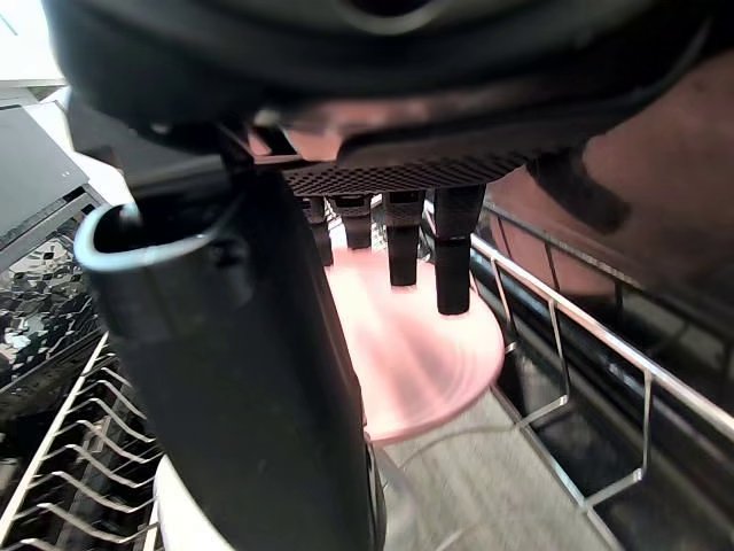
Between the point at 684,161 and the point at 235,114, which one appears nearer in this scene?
the point at 235,114

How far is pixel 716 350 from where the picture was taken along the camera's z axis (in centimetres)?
16.0

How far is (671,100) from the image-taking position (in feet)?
0.45

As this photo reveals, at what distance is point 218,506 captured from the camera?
6.2cm

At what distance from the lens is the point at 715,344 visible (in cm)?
16.0

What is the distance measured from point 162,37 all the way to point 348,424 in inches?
2.58

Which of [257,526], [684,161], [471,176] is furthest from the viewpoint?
[684,161]

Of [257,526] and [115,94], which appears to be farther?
[257,526]

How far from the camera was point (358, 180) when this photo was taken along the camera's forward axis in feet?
0.27

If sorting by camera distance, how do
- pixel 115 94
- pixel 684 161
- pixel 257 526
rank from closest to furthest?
pixel 115 94 < pixel 257 526 < pixel 684 161

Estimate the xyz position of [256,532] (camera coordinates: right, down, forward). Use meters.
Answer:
(-0.022, 0.047, 0.065)

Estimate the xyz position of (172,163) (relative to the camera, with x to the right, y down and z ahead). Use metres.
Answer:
(-0.028, -0.016, 0.048)

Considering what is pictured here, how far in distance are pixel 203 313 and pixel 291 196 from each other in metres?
0.03

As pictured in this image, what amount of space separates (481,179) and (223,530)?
3.77 inches

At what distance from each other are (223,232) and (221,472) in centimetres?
4.1

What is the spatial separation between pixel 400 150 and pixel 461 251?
0.321ft

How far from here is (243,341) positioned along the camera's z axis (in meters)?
0.05

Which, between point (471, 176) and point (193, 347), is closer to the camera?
point (193, 347)

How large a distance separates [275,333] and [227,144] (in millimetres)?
29

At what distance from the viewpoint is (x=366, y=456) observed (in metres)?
0.08

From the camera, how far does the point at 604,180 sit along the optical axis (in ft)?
0.59

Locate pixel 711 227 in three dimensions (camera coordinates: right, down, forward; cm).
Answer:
(14.4, -2.2, 14.6)

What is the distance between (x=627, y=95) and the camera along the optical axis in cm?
5.2
